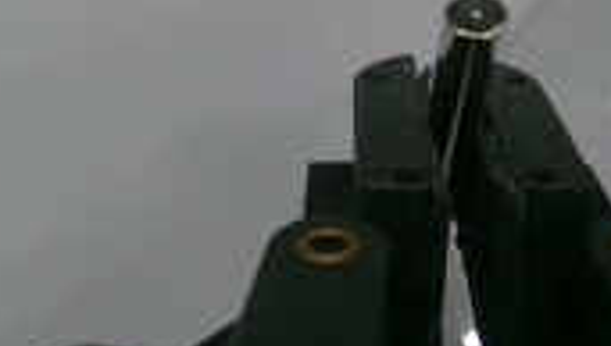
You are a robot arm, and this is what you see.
Measured point to point, point <119, 5> and the small metal stud at pixel <477, 19> are 0.11 metres apart.
The depth of point <105, 255> is 0.14 metres.
The vector from point <584, 90> to point <69, 280> has a length of 0.10 metres.
Between point <584, 90> and the small metal stud at pixel <477, 19>, the nearer to the camera turns out to be the small metal stud at pixel <477, 19>.
Depth comparison of point <119, 5> and point <366, 308>: the farther is point <119, 5>.
Measured from the camera, point <605, 19> is 0.16 metres away.
Point <151, 162> lies at roughly 0.15 metres from the camera.
